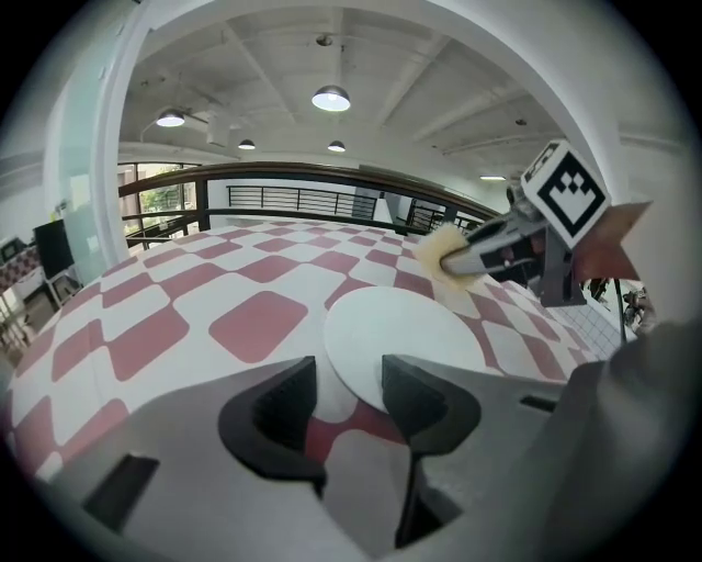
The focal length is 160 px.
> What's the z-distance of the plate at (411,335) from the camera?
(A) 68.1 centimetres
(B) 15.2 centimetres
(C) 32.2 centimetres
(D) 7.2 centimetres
B
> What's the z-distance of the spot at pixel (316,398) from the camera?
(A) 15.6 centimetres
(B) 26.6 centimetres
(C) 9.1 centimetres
C
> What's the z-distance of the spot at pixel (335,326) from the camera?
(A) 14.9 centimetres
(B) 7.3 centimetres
A
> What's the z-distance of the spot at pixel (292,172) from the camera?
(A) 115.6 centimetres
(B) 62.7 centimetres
B
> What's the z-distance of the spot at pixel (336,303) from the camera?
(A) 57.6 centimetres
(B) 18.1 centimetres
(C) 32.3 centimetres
B
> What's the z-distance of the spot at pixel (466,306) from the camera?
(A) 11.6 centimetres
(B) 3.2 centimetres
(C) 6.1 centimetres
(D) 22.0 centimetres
D
